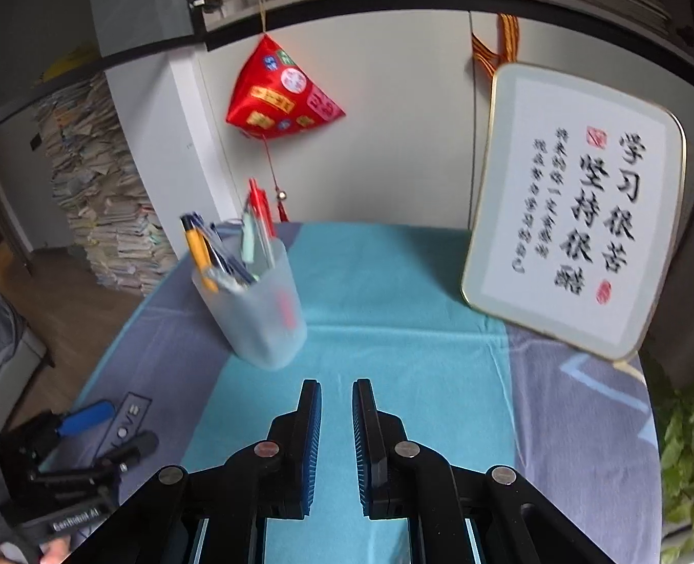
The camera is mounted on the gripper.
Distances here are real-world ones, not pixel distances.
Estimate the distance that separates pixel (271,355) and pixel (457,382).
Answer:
6.1 in
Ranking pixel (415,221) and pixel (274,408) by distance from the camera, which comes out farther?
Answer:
pixel (415,221)
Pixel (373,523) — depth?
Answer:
6.3 in
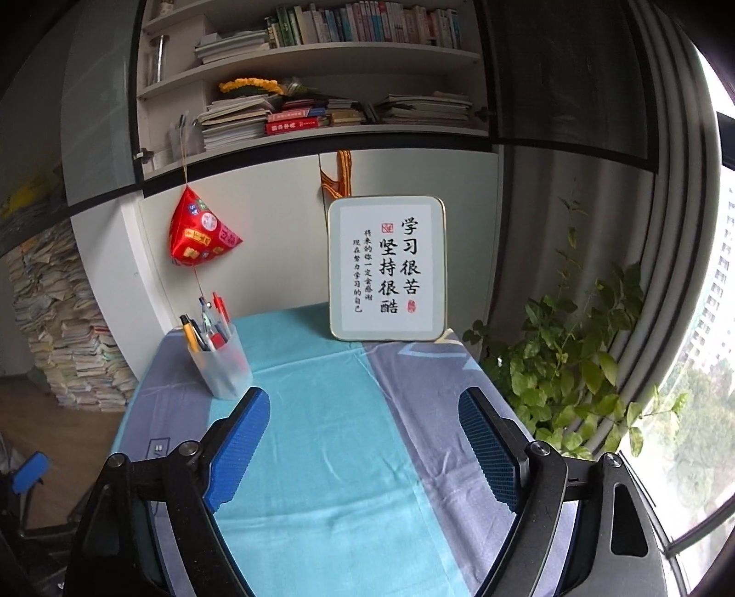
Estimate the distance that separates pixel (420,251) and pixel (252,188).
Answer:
18.4 in
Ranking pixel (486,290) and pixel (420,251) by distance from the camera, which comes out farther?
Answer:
pixel (486,290)
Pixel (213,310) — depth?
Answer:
14.5 in
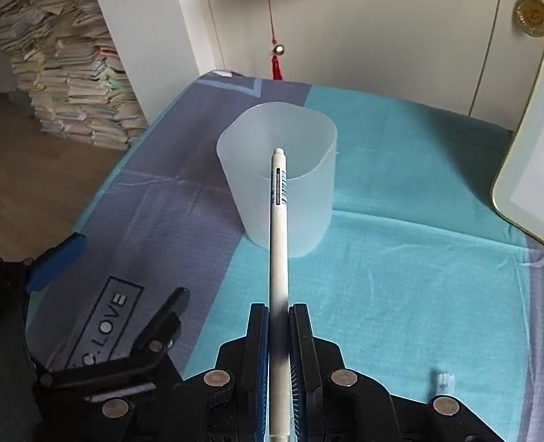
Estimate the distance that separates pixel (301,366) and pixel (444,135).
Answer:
12.9 in
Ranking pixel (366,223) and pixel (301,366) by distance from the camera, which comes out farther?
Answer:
pixel (366,223)
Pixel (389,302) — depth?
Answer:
9.1 in
